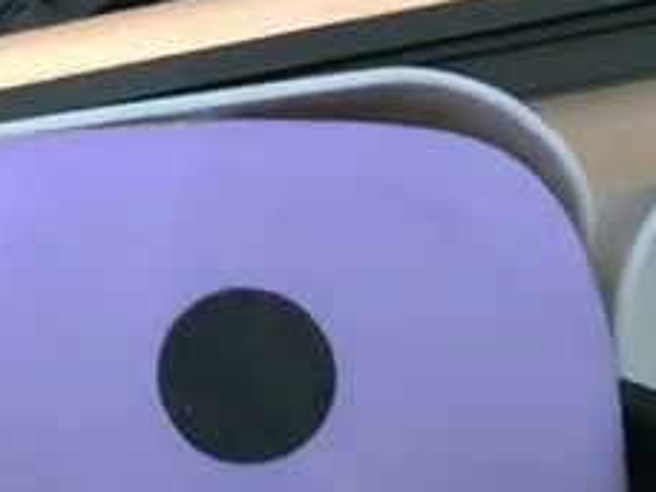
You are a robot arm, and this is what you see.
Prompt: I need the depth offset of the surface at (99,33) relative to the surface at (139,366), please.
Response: 9.9 centimeters.

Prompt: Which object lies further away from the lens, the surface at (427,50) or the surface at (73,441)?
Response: The surface at (427,50).

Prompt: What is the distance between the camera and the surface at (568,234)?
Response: 9.6 centimeters.

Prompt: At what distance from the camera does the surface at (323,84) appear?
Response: 11.4 centimeters.

